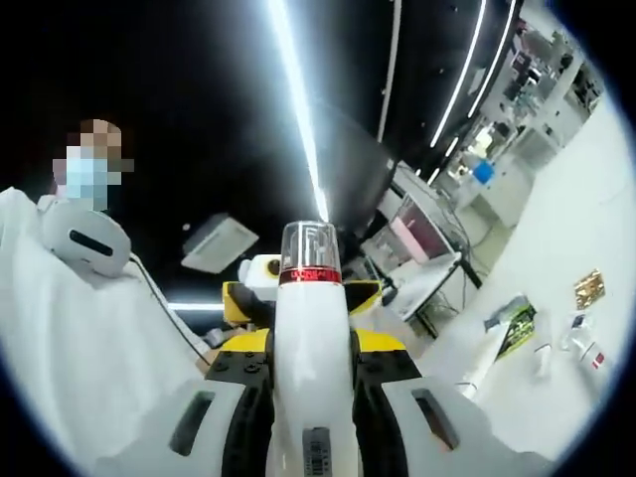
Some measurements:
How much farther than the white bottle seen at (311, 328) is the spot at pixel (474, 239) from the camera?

2693 mm

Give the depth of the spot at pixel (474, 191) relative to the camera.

2359 mm

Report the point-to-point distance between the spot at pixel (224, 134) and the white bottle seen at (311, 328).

2092 mm

